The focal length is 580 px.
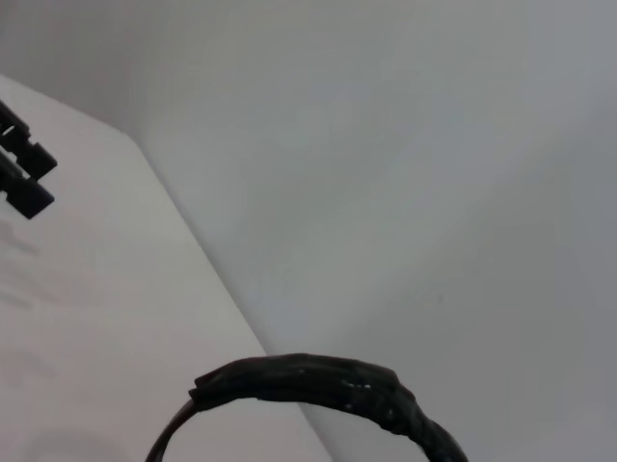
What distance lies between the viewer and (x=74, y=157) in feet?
2.02

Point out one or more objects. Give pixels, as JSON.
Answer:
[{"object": "ribbed handle", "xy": [318, 380]}]

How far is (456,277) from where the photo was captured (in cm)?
47.4

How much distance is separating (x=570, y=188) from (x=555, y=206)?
0.02m

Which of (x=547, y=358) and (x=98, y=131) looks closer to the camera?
(x=547, y=358)

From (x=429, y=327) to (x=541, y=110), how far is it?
194 millimetres

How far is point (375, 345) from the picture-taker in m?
0.50

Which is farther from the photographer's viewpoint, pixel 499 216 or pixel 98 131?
pixel 98 131

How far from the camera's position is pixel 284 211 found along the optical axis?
0.60m

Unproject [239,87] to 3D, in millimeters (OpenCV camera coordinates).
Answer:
(-87, -168, 675)

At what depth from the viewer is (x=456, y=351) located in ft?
1.51

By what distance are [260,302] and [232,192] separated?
0.440 ft

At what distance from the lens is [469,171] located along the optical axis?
487 mm

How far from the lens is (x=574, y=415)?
0.40 meters

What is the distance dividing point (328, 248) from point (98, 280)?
20.6 centimetres

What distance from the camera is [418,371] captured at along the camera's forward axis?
0.48 metres

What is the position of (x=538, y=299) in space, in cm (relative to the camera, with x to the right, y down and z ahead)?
(16.5, 5.0, 43.4)

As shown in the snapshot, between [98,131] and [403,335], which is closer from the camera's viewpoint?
[403,335]
